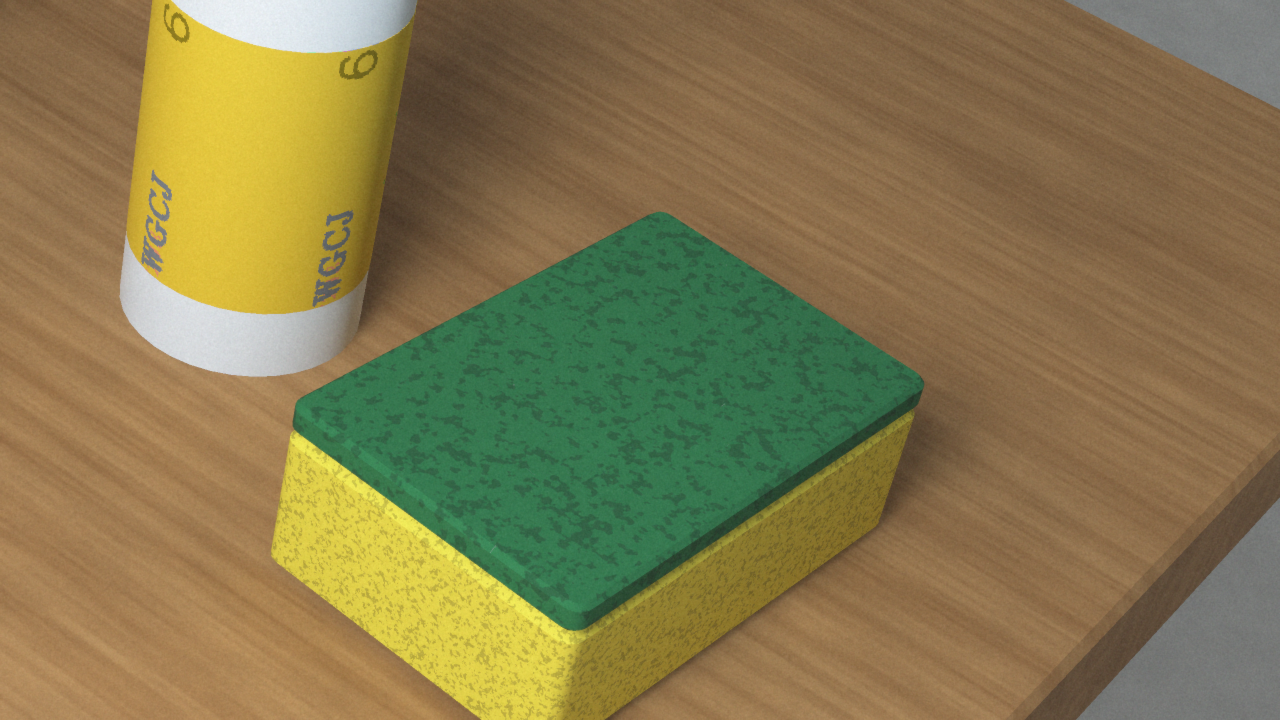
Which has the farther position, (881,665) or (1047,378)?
(1047,378)

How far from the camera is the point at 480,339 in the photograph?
0.50 metres

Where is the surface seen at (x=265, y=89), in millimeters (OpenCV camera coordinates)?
(-66, -47, 494)

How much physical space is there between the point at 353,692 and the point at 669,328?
0.09 m

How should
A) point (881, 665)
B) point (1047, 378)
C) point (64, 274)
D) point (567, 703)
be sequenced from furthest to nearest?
point (1047, 378) → point (64, 274) → point (881, 665) → point (567, 703)

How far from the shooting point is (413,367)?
1.593 feet

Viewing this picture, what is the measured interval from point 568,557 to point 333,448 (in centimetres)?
4.5

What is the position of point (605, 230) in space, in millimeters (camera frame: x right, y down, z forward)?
(-7, -27, 596)

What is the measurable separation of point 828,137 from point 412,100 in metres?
0.10

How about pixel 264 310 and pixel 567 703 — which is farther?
pixel 264 310

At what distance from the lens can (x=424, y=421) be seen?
18.68 inches

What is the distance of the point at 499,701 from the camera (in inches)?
18.32

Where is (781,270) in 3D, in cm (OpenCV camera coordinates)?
(3.0, -1.9, 59.8)

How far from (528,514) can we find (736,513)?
0.04 m

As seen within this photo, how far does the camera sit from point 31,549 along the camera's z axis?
48.4 cm

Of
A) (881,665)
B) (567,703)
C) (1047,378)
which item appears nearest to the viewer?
(567,703)

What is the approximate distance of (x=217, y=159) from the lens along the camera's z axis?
1.654 ft

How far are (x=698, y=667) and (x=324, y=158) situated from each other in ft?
0.37

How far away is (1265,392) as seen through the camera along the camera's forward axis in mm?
598

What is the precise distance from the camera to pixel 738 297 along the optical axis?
52.2cm

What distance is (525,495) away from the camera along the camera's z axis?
46.5cm

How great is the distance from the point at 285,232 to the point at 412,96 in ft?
0.38

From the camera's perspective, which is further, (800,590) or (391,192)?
(391,192)
